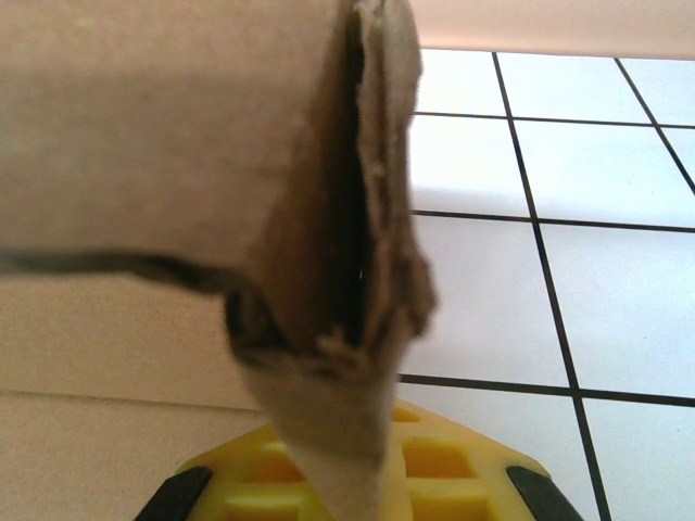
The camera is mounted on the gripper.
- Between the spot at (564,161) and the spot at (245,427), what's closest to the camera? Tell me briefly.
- Pretty sure it's the spot at (245,427).
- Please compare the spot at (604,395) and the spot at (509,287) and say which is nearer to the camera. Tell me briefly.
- Looks like the spot at (604,395).
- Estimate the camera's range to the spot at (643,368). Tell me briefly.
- 18.4 cm from the camera.
